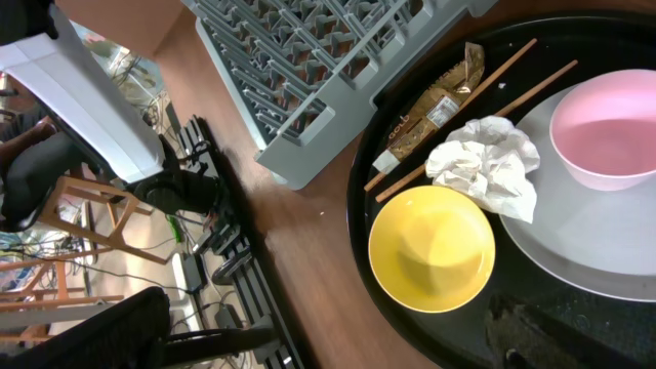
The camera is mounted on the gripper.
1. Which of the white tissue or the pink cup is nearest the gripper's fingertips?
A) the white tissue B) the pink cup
A) the white tissue
